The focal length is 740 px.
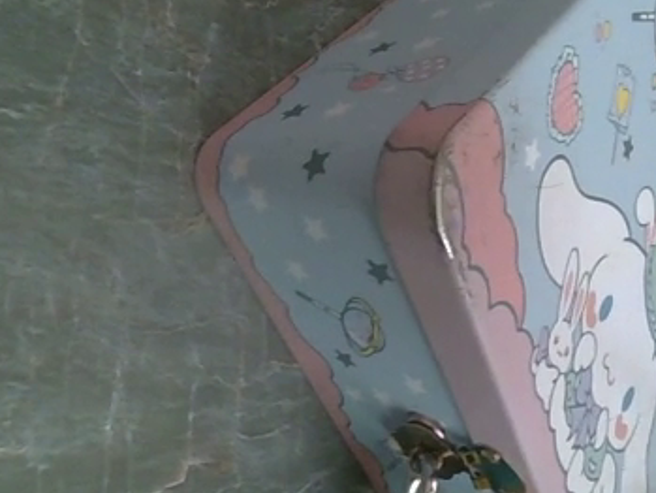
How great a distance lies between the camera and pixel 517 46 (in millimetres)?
147

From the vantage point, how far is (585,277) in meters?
0.169

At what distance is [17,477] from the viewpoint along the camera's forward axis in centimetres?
15.8

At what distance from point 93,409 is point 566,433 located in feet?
0.359

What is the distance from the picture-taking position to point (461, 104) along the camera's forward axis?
0.134 m

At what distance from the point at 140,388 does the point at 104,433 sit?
0.013 m

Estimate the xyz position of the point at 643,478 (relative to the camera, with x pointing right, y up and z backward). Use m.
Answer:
(0.096, -0.071, -0.212)

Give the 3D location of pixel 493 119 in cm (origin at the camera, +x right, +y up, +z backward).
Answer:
(3.1, 2.3, -13.5)

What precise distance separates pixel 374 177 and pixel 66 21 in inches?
2.84

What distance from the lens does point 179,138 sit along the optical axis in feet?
0.585

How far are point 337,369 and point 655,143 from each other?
0.104 m

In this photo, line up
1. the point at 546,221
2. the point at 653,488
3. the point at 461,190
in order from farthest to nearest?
the point at 653,488 → the point at 546,221 → the point at 461,190

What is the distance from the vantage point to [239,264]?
192 mm

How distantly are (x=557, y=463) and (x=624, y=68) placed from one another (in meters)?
0.096

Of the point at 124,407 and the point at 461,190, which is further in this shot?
the point at 124,407

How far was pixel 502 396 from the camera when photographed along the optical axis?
0.149 metres

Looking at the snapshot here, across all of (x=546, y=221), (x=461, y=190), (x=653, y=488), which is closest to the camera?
(x=461, y=190)

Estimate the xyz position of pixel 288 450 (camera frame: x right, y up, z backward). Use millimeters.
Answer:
(-11, -58, -211)

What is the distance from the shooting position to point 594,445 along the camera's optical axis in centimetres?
18.3

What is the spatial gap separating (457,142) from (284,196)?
0.043 m

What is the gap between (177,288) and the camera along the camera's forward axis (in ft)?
0.594

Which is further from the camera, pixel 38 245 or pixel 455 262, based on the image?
pixel 38 245
